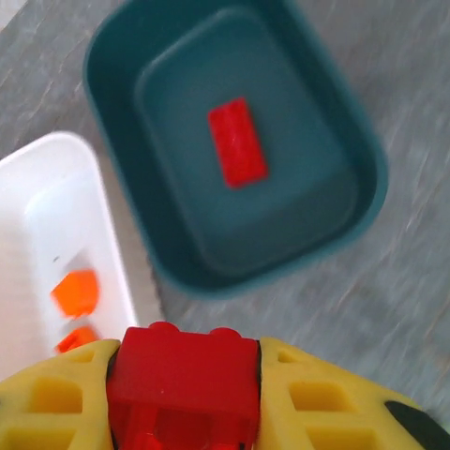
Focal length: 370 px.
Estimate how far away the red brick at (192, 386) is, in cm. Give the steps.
True size ≈ 2.8 cm
Edges: (107, 386), (259, 386)
Apparent size = 259 - 107 = 152 px
Depth = focal length · true size / apparent size = 370 · 2.8 / 152 = 6.8 cm
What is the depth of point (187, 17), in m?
0.316
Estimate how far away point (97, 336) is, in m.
0.348
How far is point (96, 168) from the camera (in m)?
0.286
